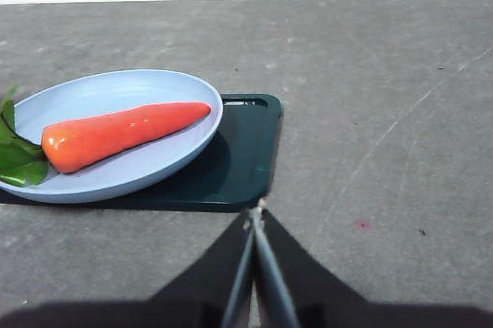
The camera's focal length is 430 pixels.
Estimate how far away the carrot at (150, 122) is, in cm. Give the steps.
Actual span ≈ 13.8 cm
Opposite edges: (45, 153), (209, 106)
Span in the image = √((209 - 45)² + (153 - 106)²) = 171 px
Distance = focal length × actual span / span in the image = 430 × 13.8 / 171 = 34.7 cm
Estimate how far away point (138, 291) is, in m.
0.253
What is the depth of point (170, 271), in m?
0.264
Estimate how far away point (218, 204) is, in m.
0.301
